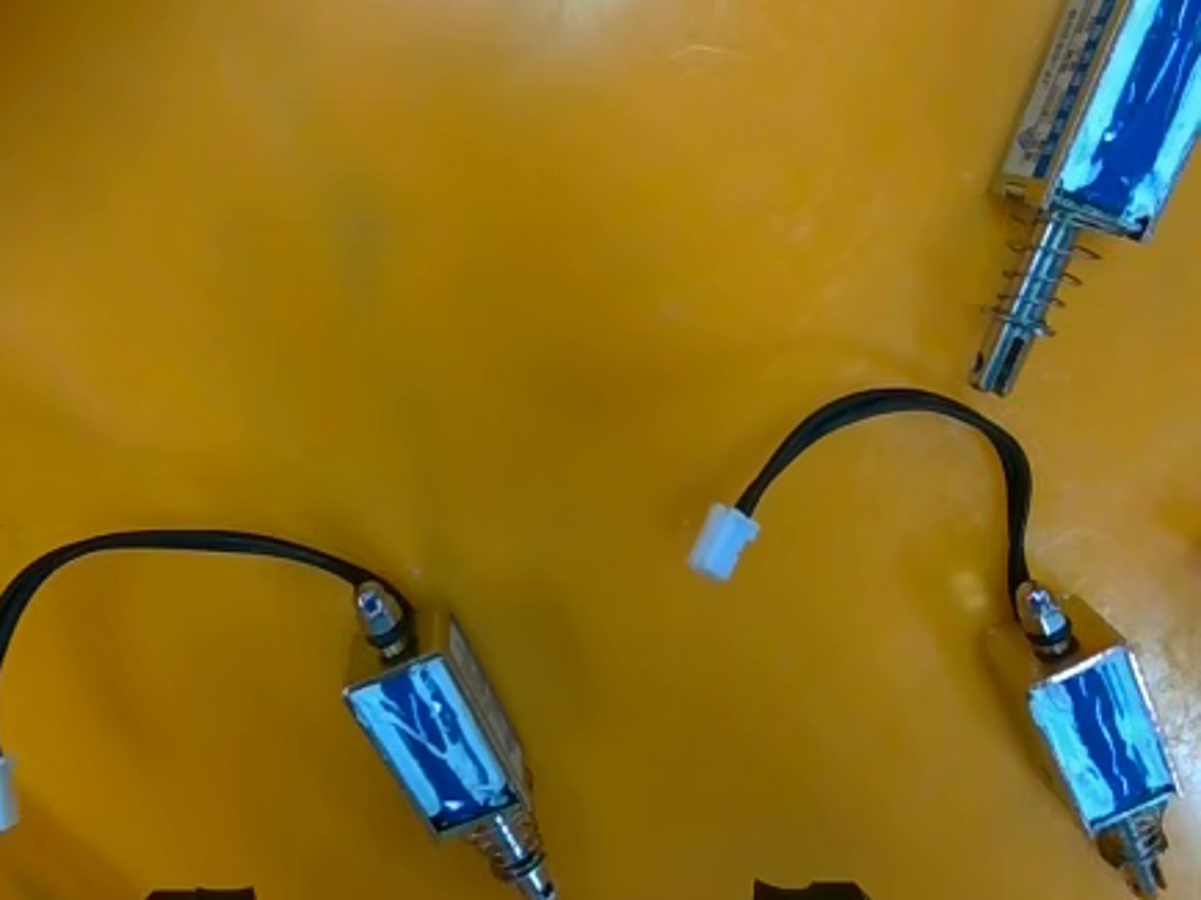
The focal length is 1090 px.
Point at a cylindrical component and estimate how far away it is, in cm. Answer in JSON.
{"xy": [1020, 316], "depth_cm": 13.8}
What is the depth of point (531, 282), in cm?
14.3
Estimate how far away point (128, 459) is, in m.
0.149
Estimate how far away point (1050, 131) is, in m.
0.131
